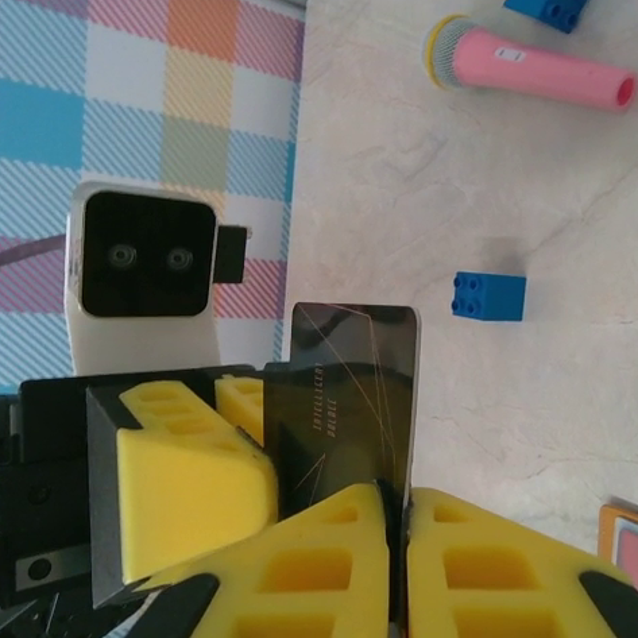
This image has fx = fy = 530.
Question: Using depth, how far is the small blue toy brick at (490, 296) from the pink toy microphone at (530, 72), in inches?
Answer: 5.7

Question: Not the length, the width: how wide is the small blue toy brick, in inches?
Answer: 1.2

